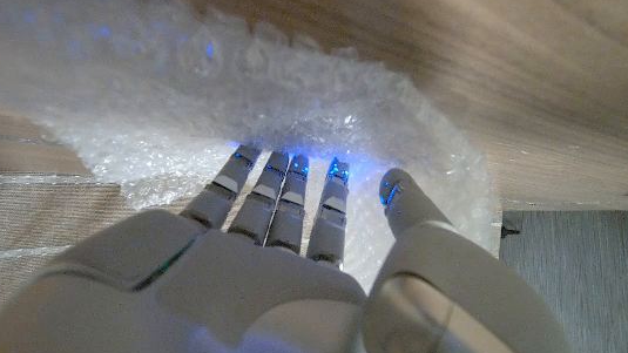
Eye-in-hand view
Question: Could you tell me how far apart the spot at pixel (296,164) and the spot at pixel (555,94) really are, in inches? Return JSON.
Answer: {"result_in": 3.7}

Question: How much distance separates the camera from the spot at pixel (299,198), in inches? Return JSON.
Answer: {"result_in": 4.4}

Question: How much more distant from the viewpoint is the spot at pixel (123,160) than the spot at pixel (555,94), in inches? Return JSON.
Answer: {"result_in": 2.0}

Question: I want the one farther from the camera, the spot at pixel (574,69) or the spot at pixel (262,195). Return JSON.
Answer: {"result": "spot at pixel (262,195)"}

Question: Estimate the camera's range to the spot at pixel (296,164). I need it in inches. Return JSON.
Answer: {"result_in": 4.8}

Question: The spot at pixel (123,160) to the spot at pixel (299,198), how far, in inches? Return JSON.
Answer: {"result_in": 3.9}

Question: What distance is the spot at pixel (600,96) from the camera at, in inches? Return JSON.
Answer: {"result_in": 3.3}

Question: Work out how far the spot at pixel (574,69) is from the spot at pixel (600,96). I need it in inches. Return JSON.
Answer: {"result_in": 1.0}

